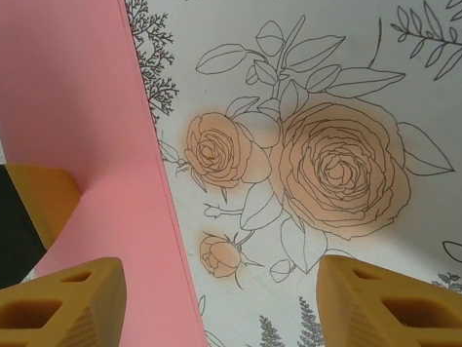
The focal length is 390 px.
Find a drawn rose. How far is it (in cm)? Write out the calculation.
Pixel: (338, 177)
Edges: (280, 143), (409, 191)
Span in the image = √((409 - 280)² + (191 - 143)²) = 138 px
Actual span ≈ 3.7 cm
Depth = focal length · actual span / span in the image = 390 · 3.7 / 138 = 10.5 cm
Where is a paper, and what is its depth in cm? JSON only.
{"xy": [55, 43], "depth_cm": 17.6}
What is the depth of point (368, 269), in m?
0.08
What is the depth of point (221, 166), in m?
0.13
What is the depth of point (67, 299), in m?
0.07
